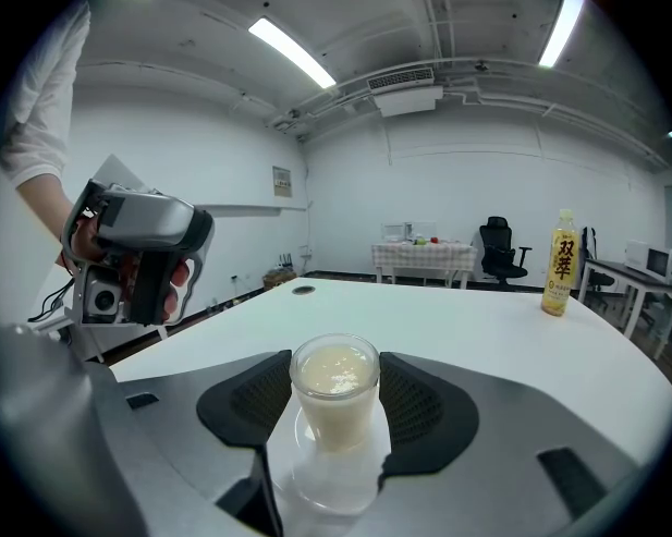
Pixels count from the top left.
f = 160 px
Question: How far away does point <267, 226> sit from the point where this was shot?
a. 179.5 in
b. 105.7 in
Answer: b

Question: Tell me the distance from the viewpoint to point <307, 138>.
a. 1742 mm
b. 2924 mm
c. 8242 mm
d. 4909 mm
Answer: b

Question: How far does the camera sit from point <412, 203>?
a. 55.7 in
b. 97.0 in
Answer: b

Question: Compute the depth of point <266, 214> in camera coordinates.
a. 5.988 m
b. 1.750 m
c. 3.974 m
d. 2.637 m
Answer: d

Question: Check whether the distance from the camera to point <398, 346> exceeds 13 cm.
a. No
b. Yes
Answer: b

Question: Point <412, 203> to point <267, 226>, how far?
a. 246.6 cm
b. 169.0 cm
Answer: a

